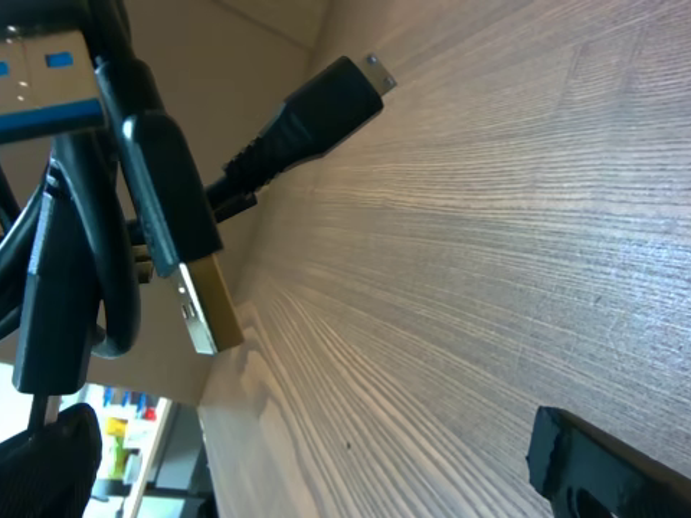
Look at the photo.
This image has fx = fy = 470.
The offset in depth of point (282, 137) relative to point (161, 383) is -705 mm.
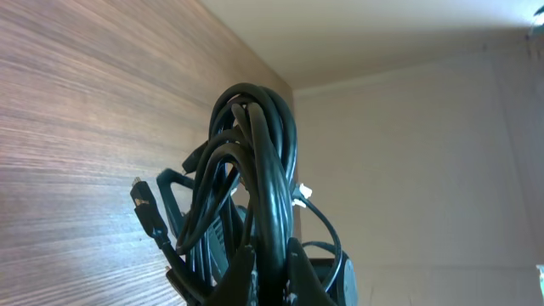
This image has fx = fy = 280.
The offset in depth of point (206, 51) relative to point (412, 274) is -244 mm.
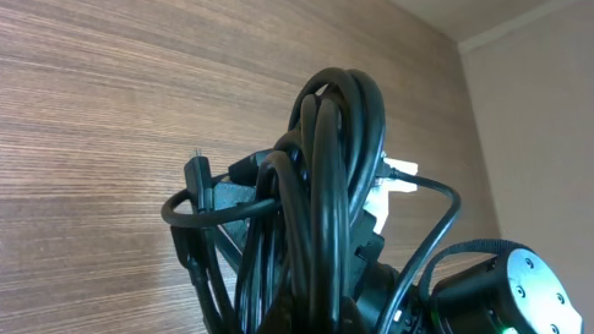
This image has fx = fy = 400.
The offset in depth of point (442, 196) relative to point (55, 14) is 369 mm.
